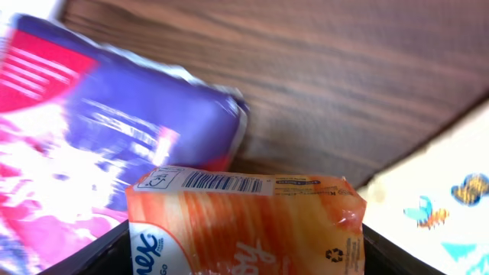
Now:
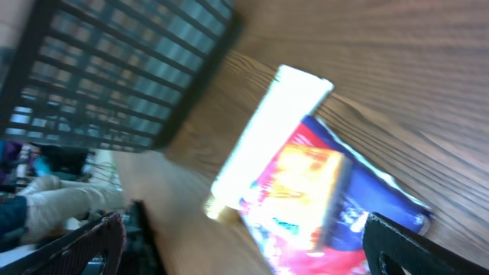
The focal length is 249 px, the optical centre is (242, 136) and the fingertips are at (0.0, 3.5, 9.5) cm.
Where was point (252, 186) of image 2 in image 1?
out of view
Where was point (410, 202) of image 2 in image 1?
[221, 93]
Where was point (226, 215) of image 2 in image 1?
out of view
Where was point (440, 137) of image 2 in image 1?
[228, 13]
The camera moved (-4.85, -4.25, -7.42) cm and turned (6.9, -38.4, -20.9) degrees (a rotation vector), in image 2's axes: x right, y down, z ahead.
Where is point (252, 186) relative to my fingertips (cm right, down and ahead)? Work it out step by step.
Match in image 1: out of view, so can't triangulate
Estimated depth ≈ 25.9 cm
Right of the camera = (x − centre x) × depth / focal length = (252 − 242) × 25.9 / 249 = 1.0 cm
Down from the camera = (y − centre y) × depth / focal length = (186 − 136) × 25.9 / 249 = 5.2 cm
From the fingertips = (right, down, depth) − fingertips = (1.0, 5.2, 25.9) − (0.0, 3.5, 9.5) = (1.0, 1.7, 16.4) cm
Between the fingers? no
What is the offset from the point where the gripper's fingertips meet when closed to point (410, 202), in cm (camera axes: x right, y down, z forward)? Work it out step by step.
Match in image 1: (221, 93)
Lens distortion: small
Corrected for the turn = (221, 93) rotated by (-6.9, 38.4, 20.9) degrees = (418, 148)
Shift in y = 148 − 202 = -54 px
Pixels from centre = 148 − 136 = 12 px
Depth = (focal length × move down − pixels from centre × move ahead) / shift = (249 × (-4.25) − 12 × (-7.42)) / (-54) = (-1058.25 − (-89.04)) / (-54) = -969.21 / (-54) = 17.9 cm
Right of the camera ≈ 12.2 cm
Down from the camera ≈ 4.8 cm
From the fingertips = (right, down, depth) − fingertips = (12.2, 4.8, 17.9) − (0.0, 3.5, 9.5) = (12.2, 1.3, 8.4) cm
Between the fingers? no
